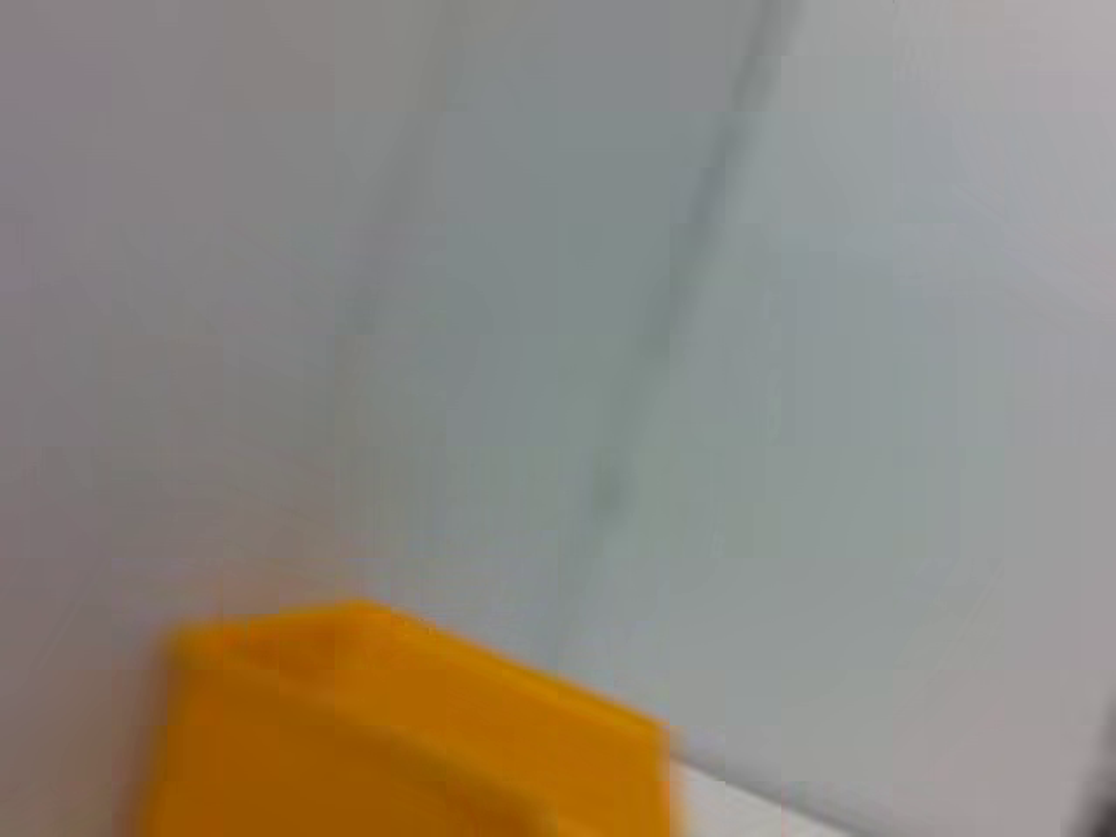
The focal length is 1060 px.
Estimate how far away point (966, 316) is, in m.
0.775
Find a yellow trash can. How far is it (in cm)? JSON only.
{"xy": [346, 719], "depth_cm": 41.8}
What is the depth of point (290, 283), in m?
0.422
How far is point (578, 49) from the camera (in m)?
0.550
